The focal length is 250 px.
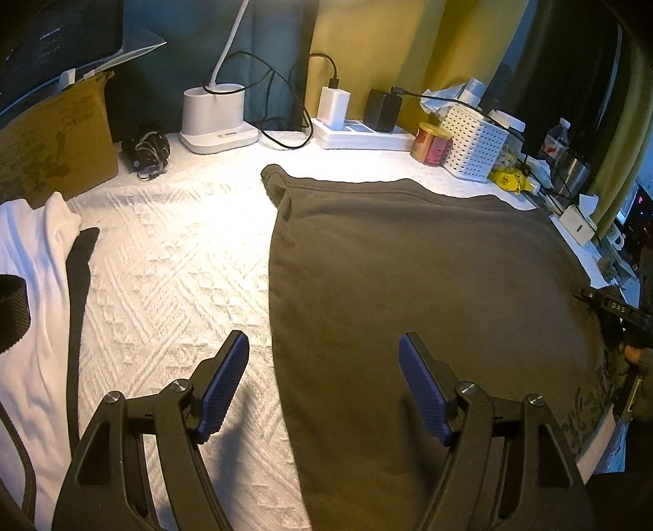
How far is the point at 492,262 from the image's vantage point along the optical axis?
9.14 inches

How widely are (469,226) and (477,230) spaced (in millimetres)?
12

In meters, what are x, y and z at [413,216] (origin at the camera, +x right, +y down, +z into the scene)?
(0.086, -0.049, 0.240)

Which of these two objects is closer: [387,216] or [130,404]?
[130,404]

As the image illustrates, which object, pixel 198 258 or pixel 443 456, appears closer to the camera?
pixel 443 456

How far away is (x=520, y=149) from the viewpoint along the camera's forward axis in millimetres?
350

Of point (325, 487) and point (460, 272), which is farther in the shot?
point (460, 272)

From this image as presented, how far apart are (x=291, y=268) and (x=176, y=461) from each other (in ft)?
0.443

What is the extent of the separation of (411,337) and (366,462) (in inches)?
2.78

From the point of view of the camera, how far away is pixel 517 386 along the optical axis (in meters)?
0.141

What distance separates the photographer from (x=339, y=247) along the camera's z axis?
0.631 feet

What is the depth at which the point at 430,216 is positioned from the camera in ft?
0.815

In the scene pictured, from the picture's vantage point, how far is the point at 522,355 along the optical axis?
0.528 ft

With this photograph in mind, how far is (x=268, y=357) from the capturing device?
135 mm

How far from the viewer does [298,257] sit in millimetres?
174

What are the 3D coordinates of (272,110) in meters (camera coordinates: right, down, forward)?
(-0.083, -0.244, 0.340)

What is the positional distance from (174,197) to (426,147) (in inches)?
14.33

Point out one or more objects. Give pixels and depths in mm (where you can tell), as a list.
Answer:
- white garment [32, 252]
- brown garment [409, 286]: 184 mm
- white textured counter [168, 261]: 160 mm
